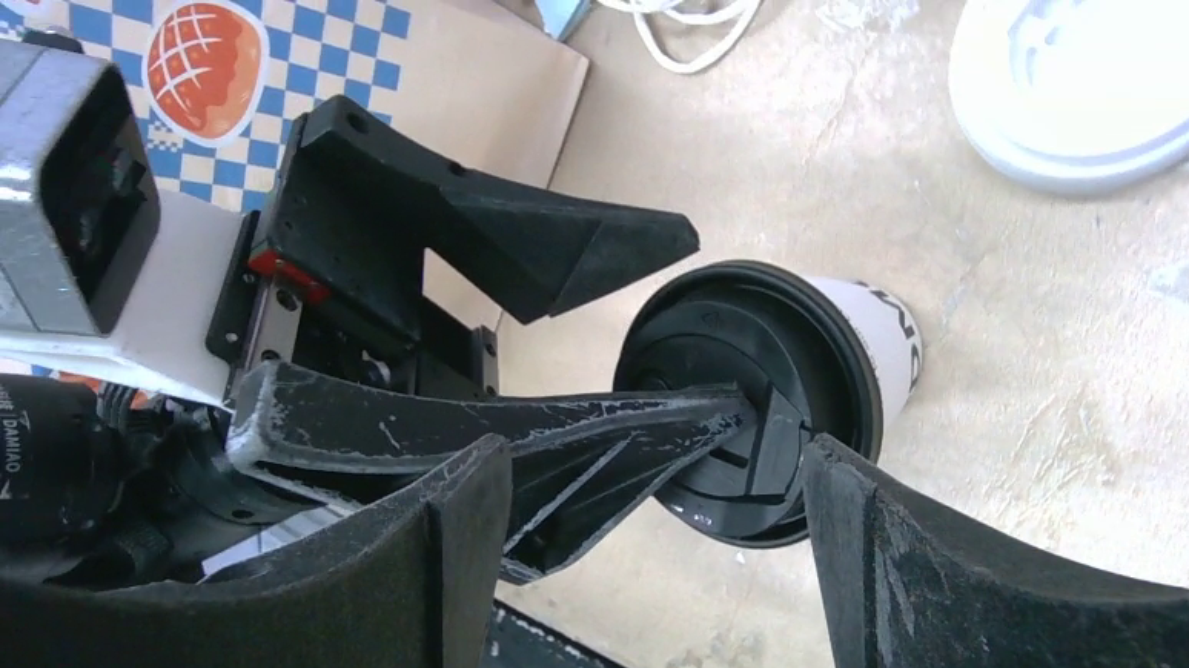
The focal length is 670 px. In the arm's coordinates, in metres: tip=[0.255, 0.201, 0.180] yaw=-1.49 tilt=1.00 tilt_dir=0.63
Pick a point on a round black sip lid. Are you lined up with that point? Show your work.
Round black sip lid: at (739, 326)
Going straight down, the gripper lands at: (918, 385)
Gap right in the image ~ -0.009 m
Gap up in the image ~ 0.027 m
Image right, in the arm's axes = (cos(yaw), sin(yaw)) = (cos(-1.49), sin(-1.49)) = (0.081, -0.997)
Image up, in the arm's axes = (-sin(yaw), cos(yaw)) = (0.997, 0.081)
Move = gap right * image right + gap up * image up = -0.009 * (0.081, -0.997) + 0.027 * (0.997, 0.081) = (0.026, 0.011) m
New position = tip + move = (0.255, 0.201) + (0.026, 0.011) = (0.281, 0.212) m
Distance to move = sqrt(0.026**2 + 0.011**2) = 0.028 m
Lined up (within 0.02 m)? 0.028 >= 0.02, so no
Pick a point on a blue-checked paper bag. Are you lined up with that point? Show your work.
Blue-checked paper bag: at (449, 68)
Going straight down, the gripper lands at: (918, 385)
Gap right in the image ~ -0.202 m
Gap up in the image ~ 0.152 m
Image right, in the arm's axes = (cos(yaw), sin(yaw)) = (cos(-1.49), sin(-1.49)) = (0.081, -0.997)
Image up, in the arm's axes = (-sin(yaw), cos(yaw)) = (0.997, 0.081)
Move = gap right * image right + gap up * image up = -0.202 * (0.081, -0.997) + 0.152 * (0.997, 0.081) = (0.135, 0.214) m
New position = tip + move = (0.255, 0.201) + (0.135, 0.214) = (0.390, 0.415) m
Distance to move = sqrt(0.135**2 + 0.214**2) = 0.253 m
Lined up (within 0.02 m)? 0.253 >= 0.02, so no
